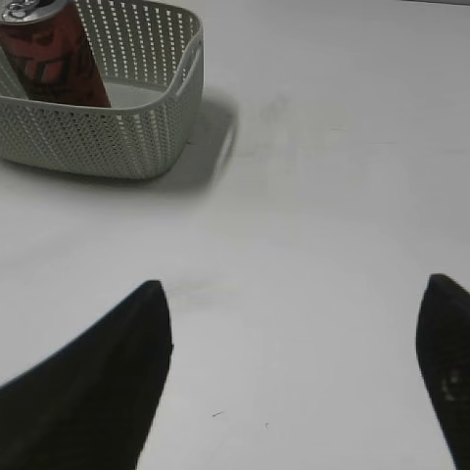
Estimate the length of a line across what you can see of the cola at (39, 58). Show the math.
Physical size ≈ 5.7 cm
Edges: (12, 68), (88, 41)
Size in pixels = √((88 - 12)² + (68 - 41)²) = 81 px
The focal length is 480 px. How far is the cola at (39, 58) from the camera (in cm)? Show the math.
Distance = focal length · physical size / size in pixels = 480 · 5.7 / 81 = 33.8 cm
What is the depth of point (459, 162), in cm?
43.6
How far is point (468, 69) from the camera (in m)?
0.52
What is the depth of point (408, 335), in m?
0.33
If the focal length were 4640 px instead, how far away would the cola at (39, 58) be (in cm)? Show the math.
Distance = focal length · physical size / size in pixels = 4640 · 5.7 / 81 = 326.5 cm
